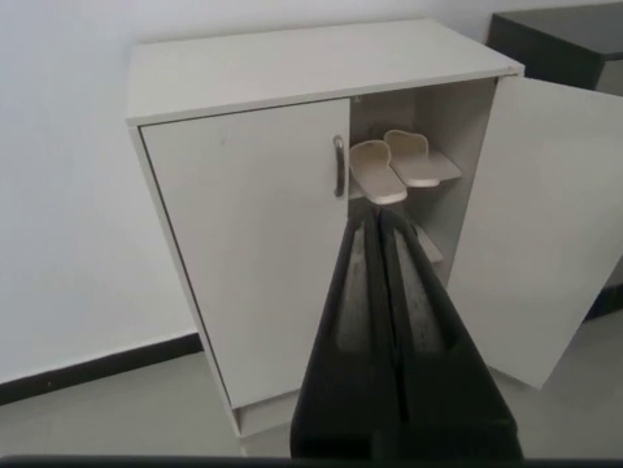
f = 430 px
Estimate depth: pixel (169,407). around 1.127 metres
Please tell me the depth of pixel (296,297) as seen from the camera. around 0.777 metres
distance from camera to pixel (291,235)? around 0.678 metres
